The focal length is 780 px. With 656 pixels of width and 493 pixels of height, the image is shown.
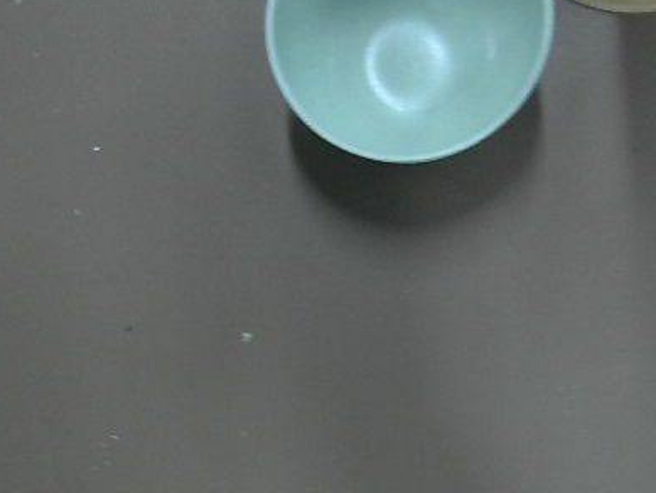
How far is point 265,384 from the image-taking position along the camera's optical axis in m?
0.414

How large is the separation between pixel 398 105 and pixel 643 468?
22.1cm

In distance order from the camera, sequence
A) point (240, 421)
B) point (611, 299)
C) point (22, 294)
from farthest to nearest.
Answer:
point (22, 294) > point (240, 421) > point (611, 299)

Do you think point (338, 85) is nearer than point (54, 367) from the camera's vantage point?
Yes

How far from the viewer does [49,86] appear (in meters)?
0.448

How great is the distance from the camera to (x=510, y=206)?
1.308ft

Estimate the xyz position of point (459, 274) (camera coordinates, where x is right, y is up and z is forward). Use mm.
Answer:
(68, -14, 401)

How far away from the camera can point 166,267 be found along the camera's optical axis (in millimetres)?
429

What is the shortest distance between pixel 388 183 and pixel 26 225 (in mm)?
204

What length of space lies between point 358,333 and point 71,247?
16.7 cm

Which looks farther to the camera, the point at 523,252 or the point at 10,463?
the point at 10,463

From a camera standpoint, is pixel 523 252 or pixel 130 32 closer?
pixel 523 252

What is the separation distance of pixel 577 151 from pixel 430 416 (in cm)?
15.5

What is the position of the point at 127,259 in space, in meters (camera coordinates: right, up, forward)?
(-0.110, -0.007, 0.433)

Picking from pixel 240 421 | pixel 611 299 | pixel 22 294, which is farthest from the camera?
pixel 22 294

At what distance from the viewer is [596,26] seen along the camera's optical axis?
0.397 meters

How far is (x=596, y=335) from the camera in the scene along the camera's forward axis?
15.21 inches

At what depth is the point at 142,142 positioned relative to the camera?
437mm

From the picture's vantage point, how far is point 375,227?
41.1 centimetres

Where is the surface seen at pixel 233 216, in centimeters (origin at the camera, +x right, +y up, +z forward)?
(-5.1, 1.6, 42.5)

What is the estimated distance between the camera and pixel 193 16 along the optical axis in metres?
0.438

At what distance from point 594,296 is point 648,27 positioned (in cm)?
13.7

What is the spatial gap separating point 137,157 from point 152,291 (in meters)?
0.074
